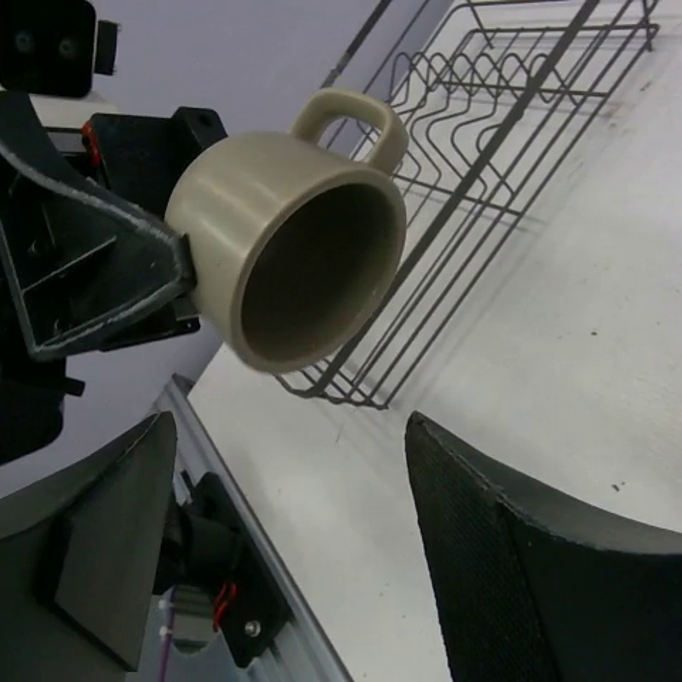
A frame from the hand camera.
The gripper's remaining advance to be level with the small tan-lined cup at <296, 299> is 5.2cm.
